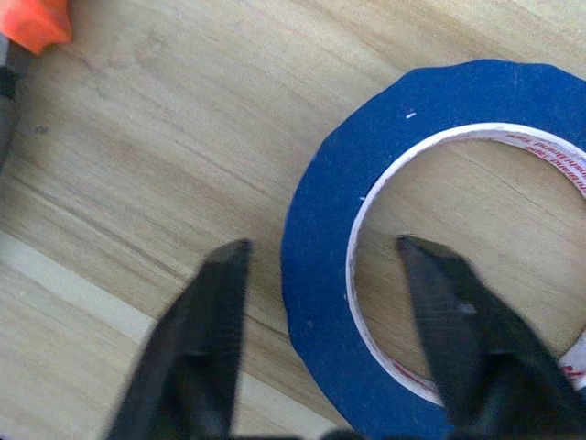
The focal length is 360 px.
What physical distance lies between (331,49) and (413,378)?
104mm

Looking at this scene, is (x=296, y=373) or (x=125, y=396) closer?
(x=125, y=396)

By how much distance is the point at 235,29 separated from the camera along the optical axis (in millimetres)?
111

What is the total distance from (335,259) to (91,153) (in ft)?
0.27

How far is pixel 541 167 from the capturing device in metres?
0.11

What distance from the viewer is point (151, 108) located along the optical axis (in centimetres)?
11.3

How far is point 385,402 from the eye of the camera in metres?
0.10

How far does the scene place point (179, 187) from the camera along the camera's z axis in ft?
0.38

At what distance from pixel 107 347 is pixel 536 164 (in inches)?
6.02

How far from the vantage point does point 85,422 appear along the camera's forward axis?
4.86 inches

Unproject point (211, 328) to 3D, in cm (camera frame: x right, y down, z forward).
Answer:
(-1.6, 2.2, 7.2)

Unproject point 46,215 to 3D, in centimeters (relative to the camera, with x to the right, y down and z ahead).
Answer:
(-7.9, -0.2, 11.6)

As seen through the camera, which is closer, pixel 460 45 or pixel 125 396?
pixel 125 396

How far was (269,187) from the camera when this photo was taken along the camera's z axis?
0.377 ft

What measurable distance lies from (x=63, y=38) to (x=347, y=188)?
95 mm

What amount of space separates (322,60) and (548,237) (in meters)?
0.09

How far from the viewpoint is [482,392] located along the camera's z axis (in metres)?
0.07

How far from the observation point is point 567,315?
11.7cm

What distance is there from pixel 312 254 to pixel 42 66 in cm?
10.2

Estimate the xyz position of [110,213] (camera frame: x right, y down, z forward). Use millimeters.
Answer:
(-58, -2, 116)
